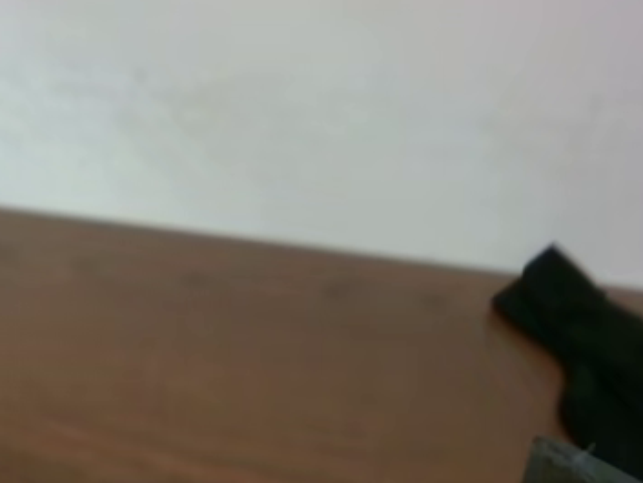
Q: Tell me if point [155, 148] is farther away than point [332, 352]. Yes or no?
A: yes
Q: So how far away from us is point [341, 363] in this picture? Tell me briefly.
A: The camera sees point [341, 363] at a depth of 446 millimeters.
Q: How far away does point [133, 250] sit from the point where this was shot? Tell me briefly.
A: From where the picture was taken, point [133, 250] is about 571 millimeters away.
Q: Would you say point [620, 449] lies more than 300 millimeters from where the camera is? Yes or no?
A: yes
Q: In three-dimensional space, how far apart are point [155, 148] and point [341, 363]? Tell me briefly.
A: Taking depth into account, point [155, 148] and point [341, 363] are 302 millimeters apart.
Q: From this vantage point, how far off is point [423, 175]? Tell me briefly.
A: In this image, the depth of point [423, 175] is roughly 597 millimeters.
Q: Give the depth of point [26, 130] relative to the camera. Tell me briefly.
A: From the lens, point [26, 130] is about 592 millimeters away.
